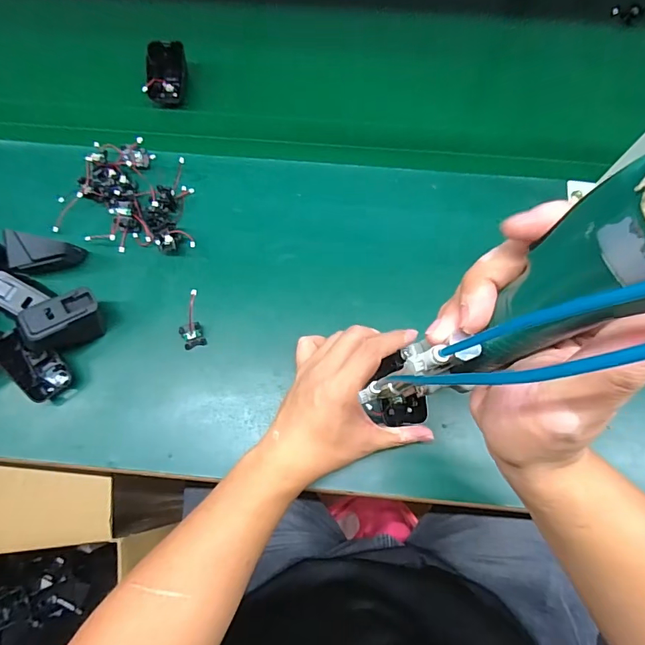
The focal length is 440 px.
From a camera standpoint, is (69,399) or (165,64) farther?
(165,64)

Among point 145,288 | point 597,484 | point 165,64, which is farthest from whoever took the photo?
point 165,64

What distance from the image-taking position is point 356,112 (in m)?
0.806

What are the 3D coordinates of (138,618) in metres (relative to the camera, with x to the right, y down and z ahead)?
(-0.127, 0.204, 0.300)

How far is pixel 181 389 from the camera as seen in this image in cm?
42.5

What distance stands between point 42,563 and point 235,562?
0.606m

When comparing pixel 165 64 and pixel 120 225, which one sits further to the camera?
pixel 165 64

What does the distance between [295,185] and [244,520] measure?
1.111 ft

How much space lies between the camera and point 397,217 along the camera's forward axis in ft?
1.527

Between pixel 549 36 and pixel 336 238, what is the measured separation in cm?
47.5

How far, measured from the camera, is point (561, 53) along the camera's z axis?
62.2cm

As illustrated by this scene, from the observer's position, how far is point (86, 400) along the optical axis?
0.425 meters

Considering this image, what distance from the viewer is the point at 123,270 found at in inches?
18.08

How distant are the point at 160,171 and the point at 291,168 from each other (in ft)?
0.478

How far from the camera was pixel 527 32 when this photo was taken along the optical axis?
2.113ft

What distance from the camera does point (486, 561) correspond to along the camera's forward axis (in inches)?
19.99

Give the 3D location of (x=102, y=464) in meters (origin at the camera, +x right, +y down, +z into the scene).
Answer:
(-0.204, 0.132, 0.406)

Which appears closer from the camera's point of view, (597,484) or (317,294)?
(597,484)

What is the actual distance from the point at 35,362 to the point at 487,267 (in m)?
0.420

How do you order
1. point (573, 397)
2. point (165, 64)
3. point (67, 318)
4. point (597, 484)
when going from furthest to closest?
point (165, 64)
point (67, 318)
point (597, 484)
point (573, 397)

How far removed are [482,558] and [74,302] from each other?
0.524 m

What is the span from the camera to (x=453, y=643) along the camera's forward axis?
1.043ft

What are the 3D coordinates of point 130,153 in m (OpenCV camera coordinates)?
(-0.213, -0.187, 0.484)
